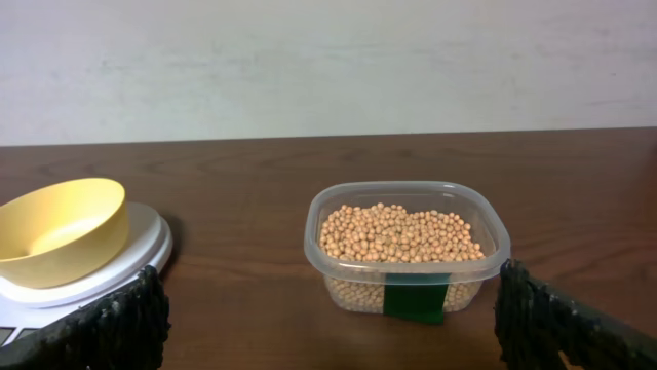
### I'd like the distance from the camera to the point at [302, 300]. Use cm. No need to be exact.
30 cm

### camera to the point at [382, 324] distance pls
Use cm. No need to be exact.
27 cm

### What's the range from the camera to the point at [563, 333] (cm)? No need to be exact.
7 cm

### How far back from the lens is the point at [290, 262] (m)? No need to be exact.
0.34 m

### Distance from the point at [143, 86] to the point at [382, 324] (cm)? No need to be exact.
56 cm

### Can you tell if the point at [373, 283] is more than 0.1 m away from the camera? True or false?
true

